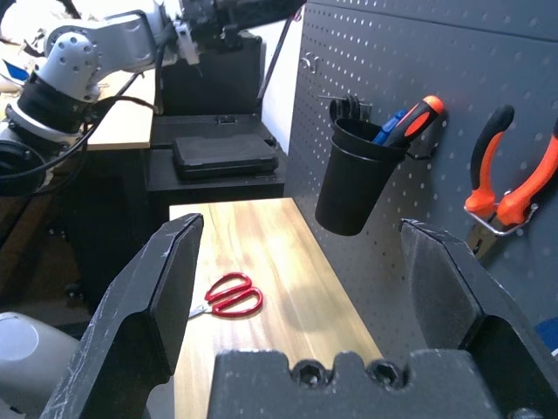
| closer: the dark side table at (218, 188) or the spot at (239, 383) | The spot at (239, 383). |
| the spot at (354, 61) vs the spot at (159, 156) closest | The spot at (354, 61). |
| the spot at (57, 275) z-depth | 54.4 in. |
